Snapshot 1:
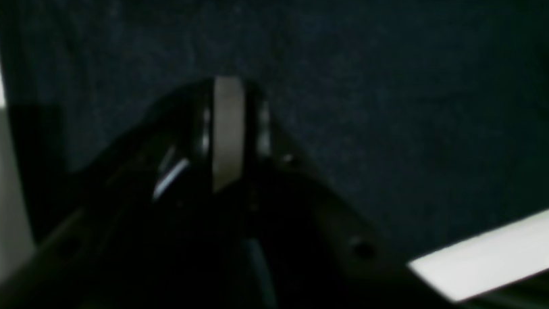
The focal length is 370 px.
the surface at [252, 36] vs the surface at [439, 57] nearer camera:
The surface at [252, 36]
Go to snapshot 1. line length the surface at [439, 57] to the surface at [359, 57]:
0.034m
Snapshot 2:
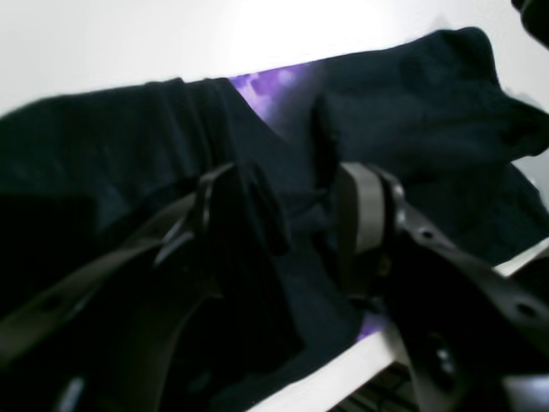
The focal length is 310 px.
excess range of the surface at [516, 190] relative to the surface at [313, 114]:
0.060m
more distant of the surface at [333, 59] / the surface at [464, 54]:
The surface at [464, 54]
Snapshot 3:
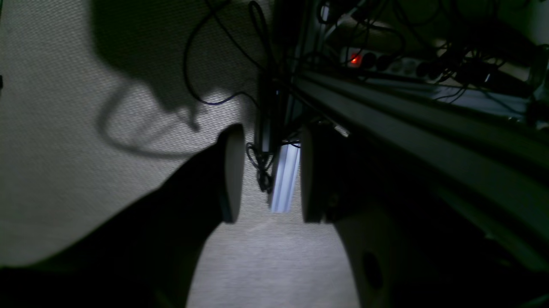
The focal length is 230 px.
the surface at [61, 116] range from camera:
0.575m
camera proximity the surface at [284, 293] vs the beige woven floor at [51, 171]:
The beige woven floor at [51, 171]
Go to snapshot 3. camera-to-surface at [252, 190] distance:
0.754m
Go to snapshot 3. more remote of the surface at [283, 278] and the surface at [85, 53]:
The surface at [283, 278]
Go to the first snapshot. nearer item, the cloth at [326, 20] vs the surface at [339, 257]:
The surface at [339, 257]
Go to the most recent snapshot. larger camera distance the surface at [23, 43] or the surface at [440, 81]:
The surface at [440, 81]
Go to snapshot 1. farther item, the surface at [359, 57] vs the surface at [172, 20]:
The surface at [359, 57]
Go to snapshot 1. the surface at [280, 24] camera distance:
0.131m
